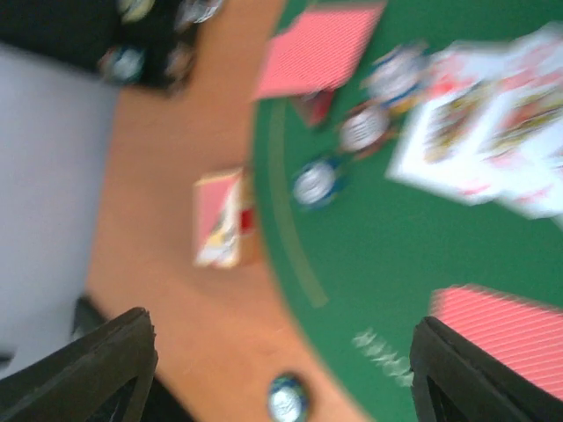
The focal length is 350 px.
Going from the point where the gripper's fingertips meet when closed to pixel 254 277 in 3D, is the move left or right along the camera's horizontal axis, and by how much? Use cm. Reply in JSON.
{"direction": "left", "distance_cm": 2.8}

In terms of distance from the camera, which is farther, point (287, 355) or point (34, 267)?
point (34, 267)

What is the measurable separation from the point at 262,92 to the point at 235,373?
0.920ft

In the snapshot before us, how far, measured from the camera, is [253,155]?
34.4 centimetres

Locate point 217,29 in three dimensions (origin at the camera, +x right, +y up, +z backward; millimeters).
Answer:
(-75, 210, -398)

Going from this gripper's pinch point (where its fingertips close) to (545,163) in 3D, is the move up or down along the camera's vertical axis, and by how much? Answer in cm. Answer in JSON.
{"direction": "up", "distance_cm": 5.9}

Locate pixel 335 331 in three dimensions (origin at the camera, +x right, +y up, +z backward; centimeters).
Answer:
(4.2, -9.6, -27.2)

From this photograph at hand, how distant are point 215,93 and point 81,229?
42.8 cm

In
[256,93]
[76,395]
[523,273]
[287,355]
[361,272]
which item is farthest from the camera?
[256,93]

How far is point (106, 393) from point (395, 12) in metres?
0.283

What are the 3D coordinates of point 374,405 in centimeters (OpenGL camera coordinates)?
(6.7, -14.1, -24.7)

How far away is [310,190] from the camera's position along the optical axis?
0.277m

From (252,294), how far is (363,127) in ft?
0.621

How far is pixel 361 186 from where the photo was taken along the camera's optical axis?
0.861ft

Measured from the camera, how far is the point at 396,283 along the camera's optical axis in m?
0.240

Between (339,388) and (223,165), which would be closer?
(339,388)

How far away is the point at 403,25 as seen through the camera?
24.5cm

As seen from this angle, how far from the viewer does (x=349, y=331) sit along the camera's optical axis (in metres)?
0.263

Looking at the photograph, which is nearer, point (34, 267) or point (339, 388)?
point (339, 388)

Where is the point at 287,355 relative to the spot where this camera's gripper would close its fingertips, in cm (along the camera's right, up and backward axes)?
(0.4, -9.5, -21.0)

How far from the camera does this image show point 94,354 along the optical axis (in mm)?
65

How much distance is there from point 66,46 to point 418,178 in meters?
0.552

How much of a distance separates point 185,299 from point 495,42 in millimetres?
384

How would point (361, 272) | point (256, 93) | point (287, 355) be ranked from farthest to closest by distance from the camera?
point (256, 93), point (287, 355), point (361, 272)

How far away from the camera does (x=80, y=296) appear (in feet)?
2.216

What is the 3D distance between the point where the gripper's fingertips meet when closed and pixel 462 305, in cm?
16.1

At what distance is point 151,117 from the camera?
494 millimetres
